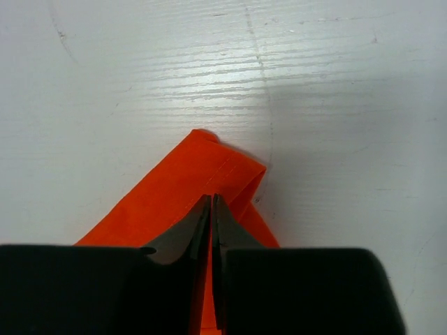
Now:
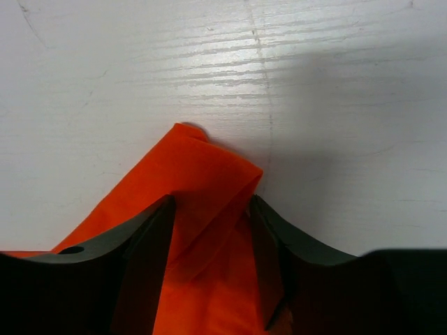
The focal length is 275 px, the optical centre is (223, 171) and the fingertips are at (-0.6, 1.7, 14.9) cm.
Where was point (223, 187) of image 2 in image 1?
[234, 182]
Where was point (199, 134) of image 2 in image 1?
[213, 138]
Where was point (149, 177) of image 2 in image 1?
[168, 176]
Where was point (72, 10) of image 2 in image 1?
[104, 36]
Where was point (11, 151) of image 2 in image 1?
[36, 157]
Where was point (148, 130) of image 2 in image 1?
[167, 136]
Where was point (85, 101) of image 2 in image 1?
[111, 112]
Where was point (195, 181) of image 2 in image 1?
[210, 177]
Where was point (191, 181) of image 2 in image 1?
[206, 177]
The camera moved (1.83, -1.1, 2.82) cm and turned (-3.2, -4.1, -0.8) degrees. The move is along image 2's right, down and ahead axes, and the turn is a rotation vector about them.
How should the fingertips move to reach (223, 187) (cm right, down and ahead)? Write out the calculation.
In image 1: (234, 182)
Lens distortion: small
Corrected for the turn = (234, 182) rotated by (3.2, 4.1, 0.8) degrees = (254, 167)
Parallax in x = 254 − 223 = 31 px
Pixels from centre = 254 − 223 = 31 px
Depth = (focal length × move right − pixels from centre × move ahead) / parallax = (275 × 1.83 − 31 × 2.82) / 31 = (503.25 − 87.42) / 31 = 415.83 / 31 = 13.4 cm
Right of the camera = (x − centre x) × depth / focal length = (223 − 223) × 13.4 / 275 = 0.0 cm
Down from the camera = (y − centre y) × depth / focal length = (187 − 171) × 13.4 / 275 = 0.8 cm
From the fingertips = (right, down, depth) − fingertips = (0.0, 0.8, 13.4) − (-0.6, 1.7, 14.9) = (0.6, -0.9, -1.5) cm
Between the fingers? maybe
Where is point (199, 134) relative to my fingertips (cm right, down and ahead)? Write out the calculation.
In image 1: (213, 138)
Lens distortion: small
Corrected for the turn = (213, 138) rotated by (3.2, 4.1, 0.8) degrees = (233, 122)
Parallax in x = 233 − 199 = 34 px
Pixels from centre = 233 − 223 = 10 px
Depth = (focal length × move right − pixels from centre × move ahead) / parallax = (275 × 1.83 − 10 × 2.82) / 34 = (503.25 − 28.2) / 34 = 475.05 / 34 = 14.0 cm
Right of the camera = (x − centre x) × depth / focal length = (199 − 223) × 14.0 / 275 = -1.2 cm
Down from the camera = (y − centre y) × depth / focal length = (134 − 171) × 14.0 / 275 = -1.9 cm
From the fingertips = (right, down, depth) − fingertips = (-1.2, -1.9, 14.0) − (-0.6, 1.7, 14.9) = (-0.6, -3.6, -0.9) cm
Between the fingers? no
